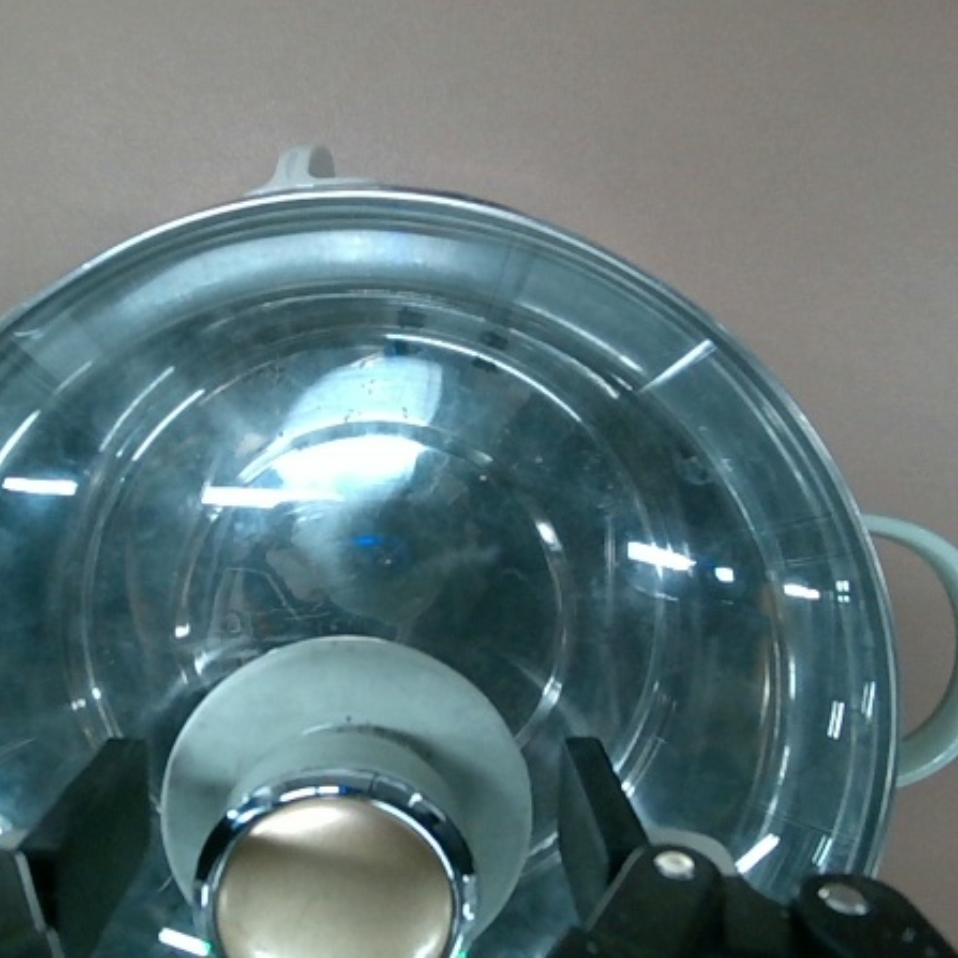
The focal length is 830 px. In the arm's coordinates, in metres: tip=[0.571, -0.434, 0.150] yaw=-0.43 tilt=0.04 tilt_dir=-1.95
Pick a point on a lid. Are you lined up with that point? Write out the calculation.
Lid: at (356, 639)
Where the gripper would land: (353, 766)
Error right in the picture ≈ 0.002 m
Error up in the picture ≈ 0.029 m
Picture right, in the arm's axes = (cos(yaw), sin(yaw)) = (cos(-0.43), sin(-0.43)) = (0.909, -0.417)
Picture up, in the arm's axes = (-sin(yaw), cos(yaw)) = (0.417, 0.909)
Move = error right × picture right + error up × picture up = 0.002 × (0.909, -0.417) + 0.029 × (0.417, 0.909) = (0.014, 0.026) m
New position = tip + move = (0.571, -0.434) + (0.014, 0.026) = (0.585, -0.408) m
Distance to move = √(0.014² + 0.026²) = 0.030 m
Lined up (within 0.02 m)? 0.030 ≥ 0.02, so no
